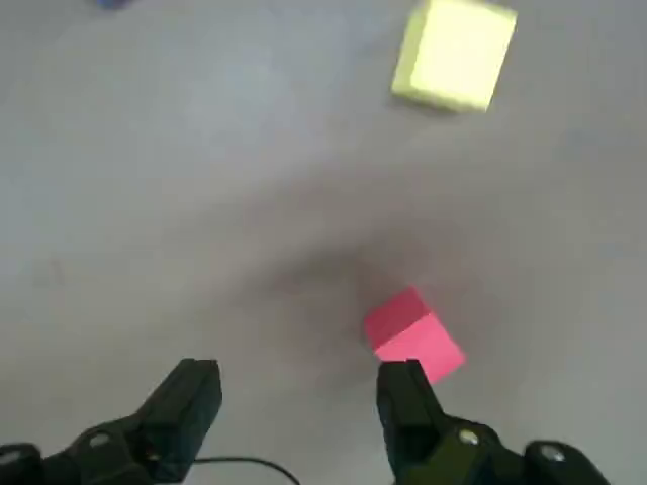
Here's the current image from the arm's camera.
The estimated depth of the spot at column 107, row 323 from the camera is 37.5 cm.
The estimated depth of the spot at column 460, row 222 from the camera is 37.2 cm.
The estimated depth of the spot at column 583, row 213 from the camera is 37.8 cm.
The estimated depth of the spot at column 403, row 103 from the camera is 33.8 cm.
The estimated depth of the spot at column 551, row 438 from the camera is 45.5 cm.
The estimated depth of the spot at column 581, row 319 from the camera is 41.2 cm.
In this image, the depth of the spot at column 610, row 400 is roughly 44.5 cm.
The direct distance between the spot at column 551, row 438 and the spot at column 403, row 103 works out to 41.8 cm.
